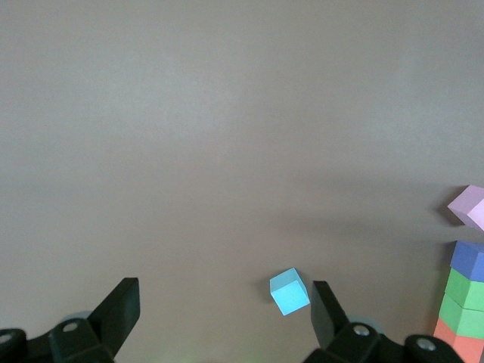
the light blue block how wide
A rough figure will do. 68 millimetres
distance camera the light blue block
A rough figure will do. 589 millimetres
